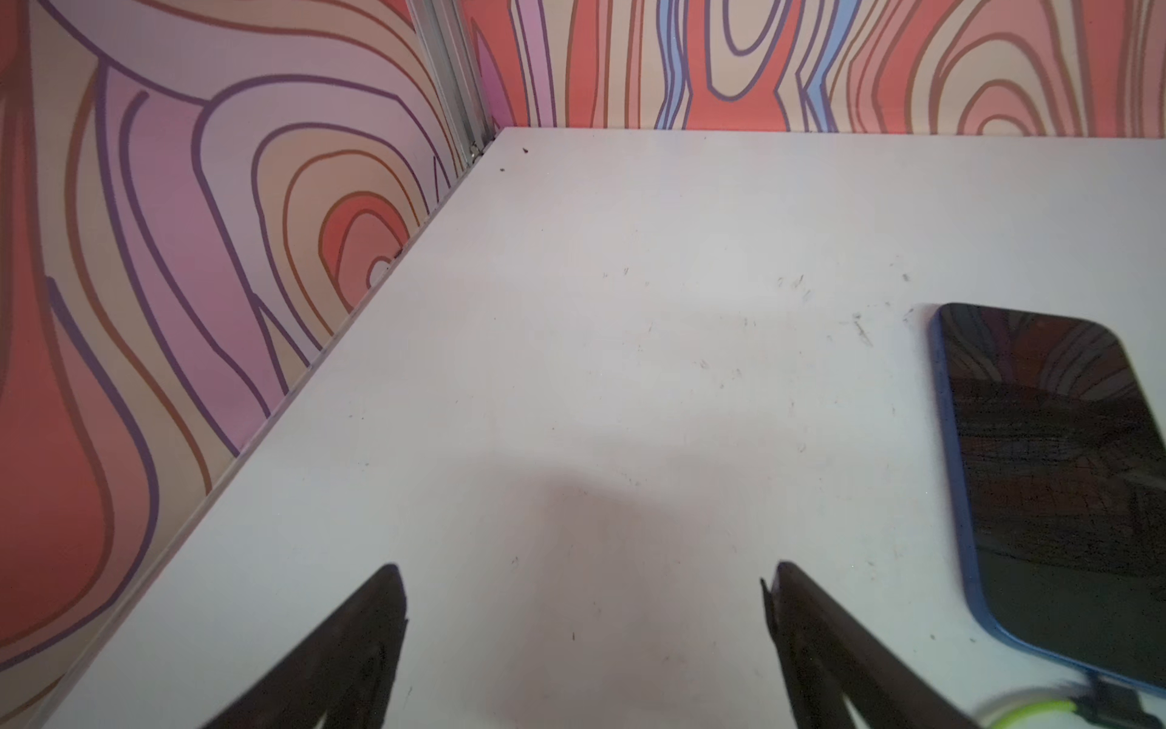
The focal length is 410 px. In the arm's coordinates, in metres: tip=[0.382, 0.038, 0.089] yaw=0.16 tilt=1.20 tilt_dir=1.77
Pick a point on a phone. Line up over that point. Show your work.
Phone: at (1054, 449)
Going straight down, the gripper lands at: (602, 646)
Error right in the picture ~ 0.189 m
Error up in the picture ~ 0.060 m
Picture right, in the arm's axes = (cos(yaw), sin(yaw)) = (cos(0.16), sin(0.16)) = (0.987, 0.159)
Picture up, in the arm's axes = (-sin(yaw), cos(yaw)) = (-0.159, 0.987)
Move = error right * picture right + error up * picture up = 0.189 * (0.987, 0.159) + 0.060 * (-0.159, 0.987) = (0.177, 0.089) m
Goal = tip + move = (0.382, 0.038) + (0.177, 0.089) = (0.559, 0.127) m
Distance to move = sqrt(0.177**2 + 0.089**2) = 0.198 m
Lined up already (within 0.02 m)? 0.198 >= 0.02, so no
